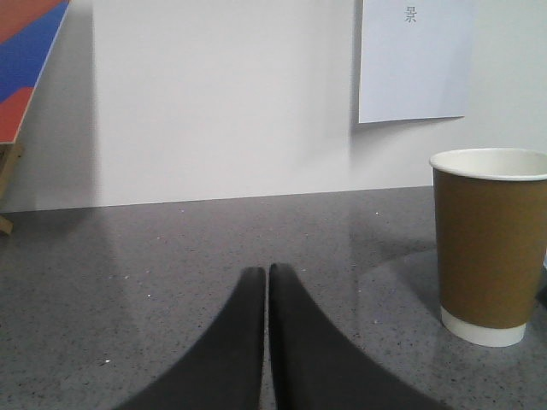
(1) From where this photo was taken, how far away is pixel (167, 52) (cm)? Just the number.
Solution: 64.1
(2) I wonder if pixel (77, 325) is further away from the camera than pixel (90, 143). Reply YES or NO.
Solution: NO
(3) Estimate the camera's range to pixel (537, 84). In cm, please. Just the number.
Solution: 68.2
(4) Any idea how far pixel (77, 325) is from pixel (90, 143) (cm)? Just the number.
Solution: 38.5
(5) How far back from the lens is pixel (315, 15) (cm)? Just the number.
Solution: 63.9
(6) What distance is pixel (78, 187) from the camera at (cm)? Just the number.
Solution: 68.7
